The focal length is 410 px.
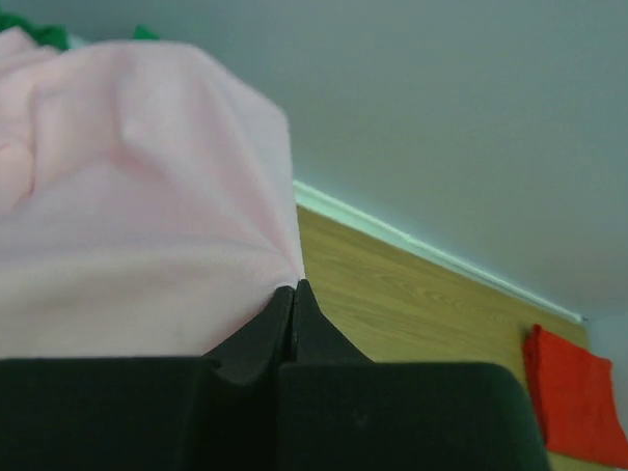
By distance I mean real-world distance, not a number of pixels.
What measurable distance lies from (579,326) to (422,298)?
1.632 feet

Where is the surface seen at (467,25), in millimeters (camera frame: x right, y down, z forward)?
(137, -188, 361)

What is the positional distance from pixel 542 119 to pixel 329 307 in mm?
342

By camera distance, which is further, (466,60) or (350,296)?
(350,296)

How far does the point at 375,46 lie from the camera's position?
1.286 feet

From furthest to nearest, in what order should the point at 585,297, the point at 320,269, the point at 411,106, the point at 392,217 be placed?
the point at 585,297 > the point at 392,217 > the point at 320,269 > the point at 411,106

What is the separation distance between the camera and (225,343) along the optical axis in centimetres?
8.8

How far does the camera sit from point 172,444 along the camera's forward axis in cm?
3.2

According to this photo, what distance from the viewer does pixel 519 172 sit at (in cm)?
52.6

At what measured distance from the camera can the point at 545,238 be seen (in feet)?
2.161

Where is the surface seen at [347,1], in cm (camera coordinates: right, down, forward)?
(2.9, -20.6, 35.6)

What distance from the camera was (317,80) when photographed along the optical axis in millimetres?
439

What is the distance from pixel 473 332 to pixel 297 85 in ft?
1.673

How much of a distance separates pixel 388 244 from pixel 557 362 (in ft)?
1.326

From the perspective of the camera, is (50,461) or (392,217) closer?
(50,461)

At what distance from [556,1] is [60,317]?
42.4 centimetres

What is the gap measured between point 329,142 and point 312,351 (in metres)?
0.467

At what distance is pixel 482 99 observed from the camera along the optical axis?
43.1 cm

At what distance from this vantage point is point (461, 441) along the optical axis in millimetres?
30

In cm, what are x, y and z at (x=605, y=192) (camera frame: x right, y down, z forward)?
(39.0, -5.8, 53.9)

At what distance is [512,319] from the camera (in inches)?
30.35

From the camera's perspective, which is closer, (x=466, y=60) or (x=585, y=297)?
(x=466, y=60)

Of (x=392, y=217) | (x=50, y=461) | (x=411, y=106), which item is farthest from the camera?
(x=392, y=217)
